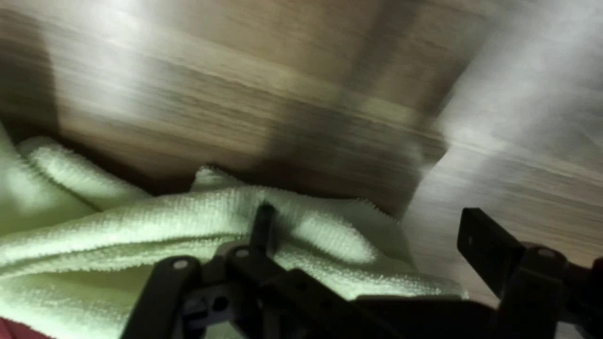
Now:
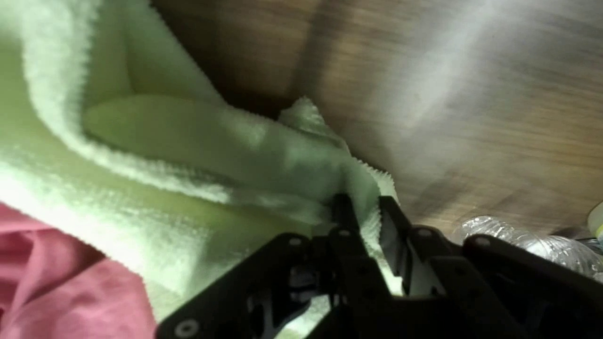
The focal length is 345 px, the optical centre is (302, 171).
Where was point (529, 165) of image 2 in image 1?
hidden
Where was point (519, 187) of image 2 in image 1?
hidden
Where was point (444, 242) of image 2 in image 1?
on the gripper
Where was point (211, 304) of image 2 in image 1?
on the gripper
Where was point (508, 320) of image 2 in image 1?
on the gripper
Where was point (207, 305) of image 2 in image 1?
on the gripper
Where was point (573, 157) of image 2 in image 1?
hidden
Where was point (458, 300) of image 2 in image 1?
on the gripper
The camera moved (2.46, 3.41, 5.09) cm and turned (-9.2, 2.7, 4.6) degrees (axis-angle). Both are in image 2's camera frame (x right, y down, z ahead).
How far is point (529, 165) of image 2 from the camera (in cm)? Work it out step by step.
In image 1: hidden, so can't triangulate
Depth by eye ≈ 20.8 cm
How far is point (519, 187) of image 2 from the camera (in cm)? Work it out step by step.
In image 1: hidden, so can't triangulate
Depth by eye ≈ 22.5 cm
